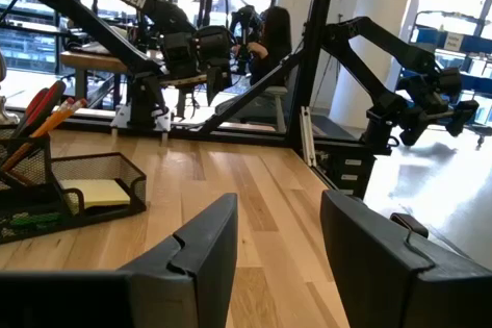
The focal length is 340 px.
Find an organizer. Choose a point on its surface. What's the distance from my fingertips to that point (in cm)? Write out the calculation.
Where the fingertips would meet: pixel (282, 208), depth ≈ 11.0 cm
Organizer: pixel (14, 207), depth ≈ 37.8 cm
Forward = object depth − fingertip depth = 37.8 − 11.0 = 26.8 cm
Right of the fingertips ≈ -27.8 cm
Down from the fingertips ≈ 4.7 cm
Total distance = √(forward² + right² + down²) = √(26.8² + (-27.8)² + 4.7²) = 38.9 cm
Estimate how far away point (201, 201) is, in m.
0.518
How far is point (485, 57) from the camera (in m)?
3.984
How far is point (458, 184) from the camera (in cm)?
312.0
